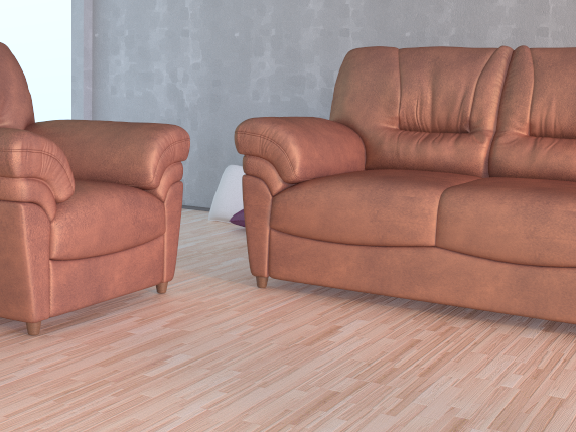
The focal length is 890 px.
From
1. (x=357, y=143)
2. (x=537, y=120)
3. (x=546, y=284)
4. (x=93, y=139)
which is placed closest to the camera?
(x=546, y=284)

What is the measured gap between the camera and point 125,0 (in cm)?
566

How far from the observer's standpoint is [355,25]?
16.4 feet

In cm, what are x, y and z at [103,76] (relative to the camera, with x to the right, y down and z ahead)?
(-121, -91, 580)

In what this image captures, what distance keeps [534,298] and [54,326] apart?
1.55 metres

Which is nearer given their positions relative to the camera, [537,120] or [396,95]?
[537,120]

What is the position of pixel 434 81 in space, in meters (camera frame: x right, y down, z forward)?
(0.60, -0.56, 3.80)

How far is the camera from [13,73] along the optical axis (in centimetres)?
338

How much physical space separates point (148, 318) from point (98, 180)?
58cm

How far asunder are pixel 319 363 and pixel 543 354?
706 millimetres

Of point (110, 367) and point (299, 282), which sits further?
point (299, 282)

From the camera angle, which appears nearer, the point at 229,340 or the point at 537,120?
the point at 229,340

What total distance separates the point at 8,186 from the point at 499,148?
1955 millimetres

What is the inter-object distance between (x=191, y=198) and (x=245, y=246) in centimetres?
131

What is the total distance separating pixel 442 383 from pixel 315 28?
3.09 metres

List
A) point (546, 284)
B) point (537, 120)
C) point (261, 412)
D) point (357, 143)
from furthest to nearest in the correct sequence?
point (357, 143), point (537, 120), point (546, 284), point (261, 412)

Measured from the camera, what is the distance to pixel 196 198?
18.3 feet

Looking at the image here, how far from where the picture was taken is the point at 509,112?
364 cm

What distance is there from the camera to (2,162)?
2.48 meters

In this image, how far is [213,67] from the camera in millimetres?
5424

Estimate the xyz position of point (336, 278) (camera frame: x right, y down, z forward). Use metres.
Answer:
(0.18, 0.23, 3.28)

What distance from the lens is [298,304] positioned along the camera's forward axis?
3.23m

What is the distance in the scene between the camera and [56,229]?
265 cm
